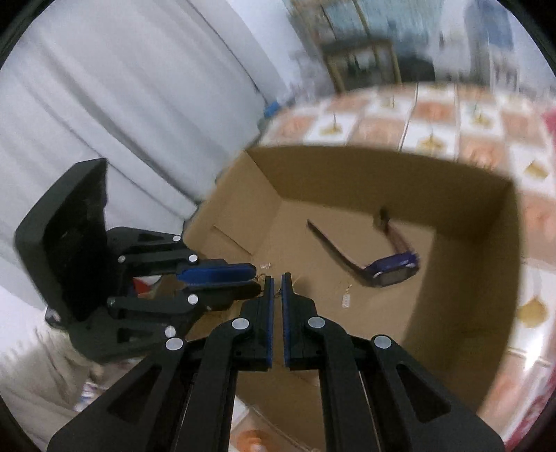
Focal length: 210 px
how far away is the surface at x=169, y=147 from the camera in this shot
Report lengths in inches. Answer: The camera is 42.7 inches from the surface at x=169, y=147.
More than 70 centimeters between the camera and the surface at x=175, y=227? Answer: Yep.
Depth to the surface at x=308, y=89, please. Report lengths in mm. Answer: Its depth is about 1163 millimeters.
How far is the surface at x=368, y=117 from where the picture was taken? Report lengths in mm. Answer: Approximately 329 millimeters.
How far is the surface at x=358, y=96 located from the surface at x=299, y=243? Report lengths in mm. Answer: Just about 367 millimeters.
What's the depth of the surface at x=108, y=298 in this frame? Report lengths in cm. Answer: Roughly 10.1 centimeters from the viewpoint.
